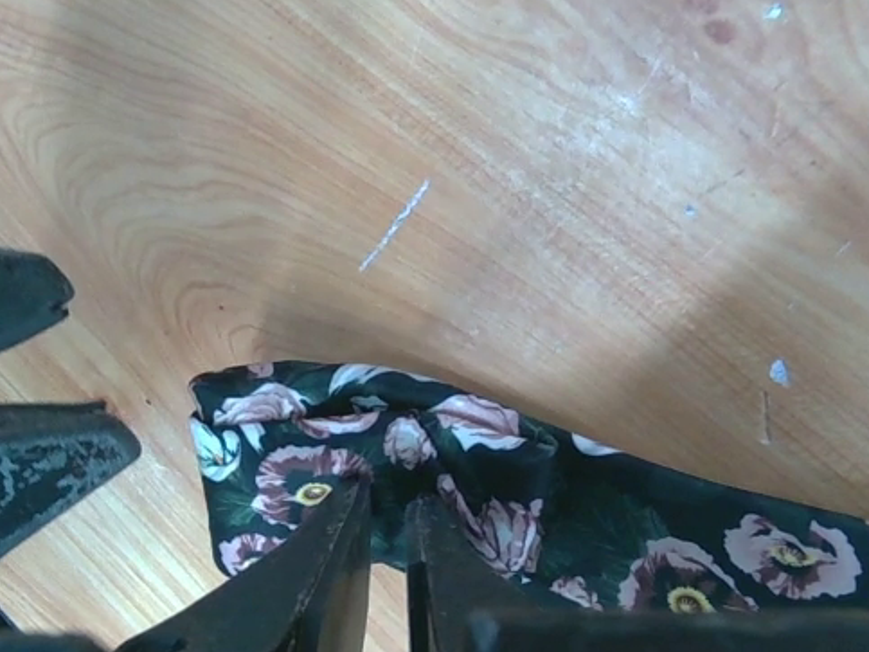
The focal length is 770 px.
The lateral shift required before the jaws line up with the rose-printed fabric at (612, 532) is 39 millimeters right.
